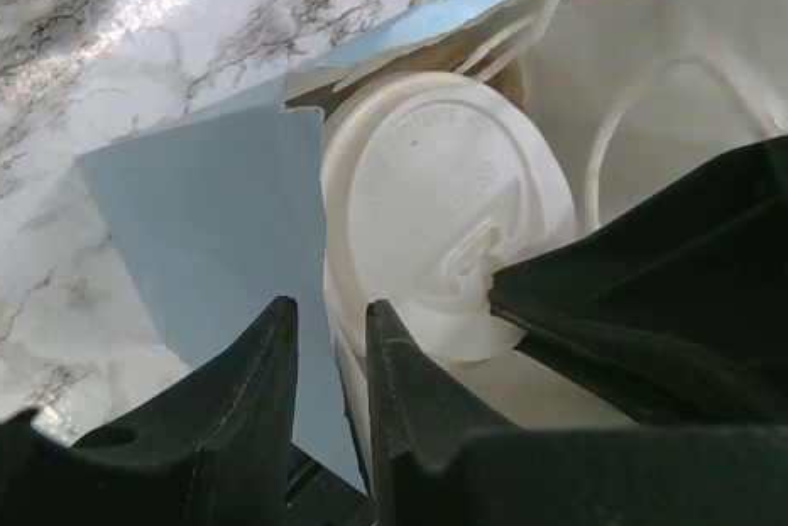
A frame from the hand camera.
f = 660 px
Sideways, where's the white lid compared to the fingertips in meters? Answer in a sentence.
Lining my fingers up with the white lid takes a sideways move of 0.030 m to the right.

How far ahead, along the approach direction, is the white lid from the gripper fingers in meters? Answer in a sentence.
Ignoring sideways offset, the white lid is ahead of the fingertips along the approach axis by 0.046 m.

